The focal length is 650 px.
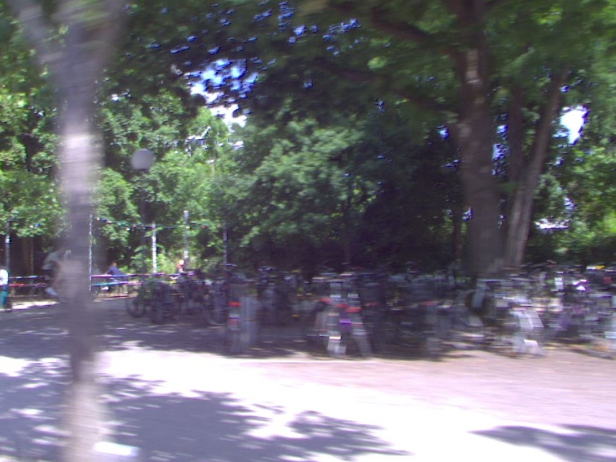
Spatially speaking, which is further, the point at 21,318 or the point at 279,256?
the point at 279,256

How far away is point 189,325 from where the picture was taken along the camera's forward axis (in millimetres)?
13607

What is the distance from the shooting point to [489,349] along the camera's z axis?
10.1m

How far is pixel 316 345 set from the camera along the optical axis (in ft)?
34.0

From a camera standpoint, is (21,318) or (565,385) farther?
(21,318)

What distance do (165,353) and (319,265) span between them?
17946mm

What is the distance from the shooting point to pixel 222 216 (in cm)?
2969

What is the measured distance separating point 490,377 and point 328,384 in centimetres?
183

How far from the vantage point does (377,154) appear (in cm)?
2296

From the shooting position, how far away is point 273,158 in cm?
2414

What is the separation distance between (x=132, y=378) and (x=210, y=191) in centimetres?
2403

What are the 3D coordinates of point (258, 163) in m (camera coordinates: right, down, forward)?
(-1.96, -2.51, 25.35)

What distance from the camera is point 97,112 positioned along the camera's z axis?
321 cm

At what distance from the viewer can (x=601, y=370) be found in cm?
825

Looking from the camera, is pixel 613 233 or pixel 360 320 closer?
pixel 360 320

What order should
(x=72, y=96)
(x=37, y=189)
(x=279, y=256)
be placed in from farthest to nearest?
(x=279, y=256) > (x=37, y=189) > (x=72, y=96)

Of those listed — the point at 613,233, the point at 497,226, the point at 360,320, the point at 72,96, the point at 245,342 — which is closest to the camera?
the point at 72,96

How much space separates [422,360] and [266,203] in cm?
1937

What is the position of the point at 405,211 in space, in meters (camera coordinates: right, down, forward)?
(3.81, -0.73, 27.40)

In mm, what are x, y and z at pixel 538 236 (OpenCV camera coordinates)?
(9877, 281, 30671)

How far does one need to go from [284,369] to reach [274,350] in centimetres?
152

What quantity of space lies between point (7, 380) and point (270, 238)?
18101 mm

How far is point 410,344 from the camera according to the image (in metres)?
10.3
